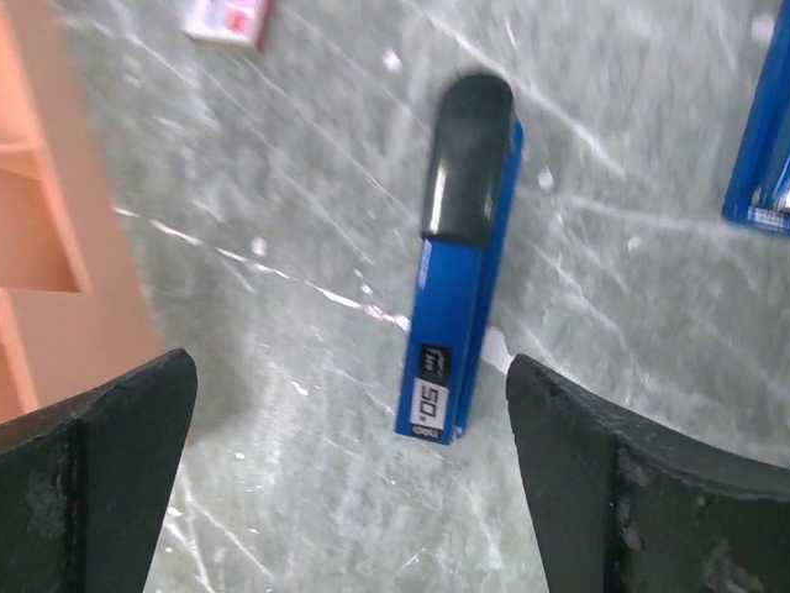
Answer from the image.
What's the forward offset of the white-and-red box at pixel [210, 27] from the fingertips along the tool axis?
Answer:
Approximately 7.7 inches
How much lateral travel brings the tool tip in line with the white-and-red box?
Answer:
3.1 inches to the left
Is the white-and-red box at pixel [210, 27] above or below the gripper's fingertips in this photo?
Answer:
Above
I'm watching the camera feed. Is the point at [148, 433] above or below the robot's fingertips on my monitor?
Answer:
Below
